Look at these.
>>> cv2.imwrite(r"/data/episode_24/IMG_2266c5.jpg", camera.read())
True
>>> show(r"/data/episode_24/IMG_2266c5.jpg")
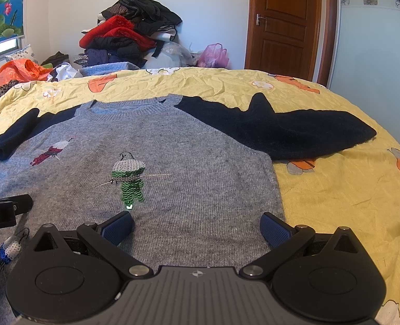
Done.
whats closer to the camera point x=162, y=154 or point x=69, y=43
point x=162, y=154
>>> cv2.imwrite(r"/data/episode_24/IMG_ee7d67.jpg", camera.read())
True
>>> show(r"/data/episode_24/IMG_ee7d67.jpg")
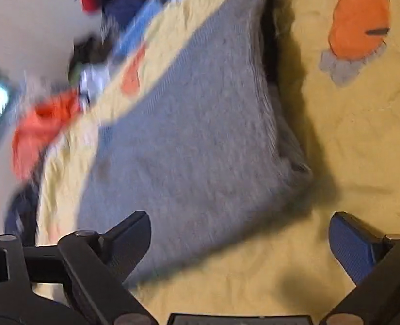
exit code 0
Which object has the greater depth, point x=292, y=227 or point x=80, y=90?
point x=80, y=90
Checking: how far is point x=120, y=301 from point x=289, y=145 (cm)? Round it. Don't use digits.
twelve centimetres
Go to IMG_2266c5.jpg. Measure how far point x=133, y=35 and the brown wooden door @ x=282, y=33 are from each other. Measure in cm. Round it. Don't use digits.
one hundred sixty-three centimetres
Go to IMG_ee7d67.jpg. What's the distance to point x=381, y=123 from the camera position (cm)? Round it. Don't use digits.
fourteen centimetres
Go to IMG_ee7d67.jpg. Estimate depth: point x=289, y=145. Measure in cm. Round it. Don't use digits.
sixteen centimetres
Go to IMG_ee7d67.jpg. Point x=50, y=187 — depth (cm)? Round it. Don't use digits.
eighty-four centimetres
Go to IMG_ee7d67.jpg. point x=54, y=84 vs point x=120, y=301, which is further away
point x=54, y=84
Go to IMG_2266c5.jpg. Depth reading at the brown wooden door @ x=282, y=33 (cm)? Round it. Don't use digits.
one hundred seventy-two centimetres
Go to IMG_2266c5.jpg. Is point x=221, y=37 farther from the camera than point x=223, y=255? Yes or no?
yes
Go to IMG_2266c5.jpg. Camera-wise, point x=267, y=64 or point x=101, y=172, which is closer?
point x=101, y=172
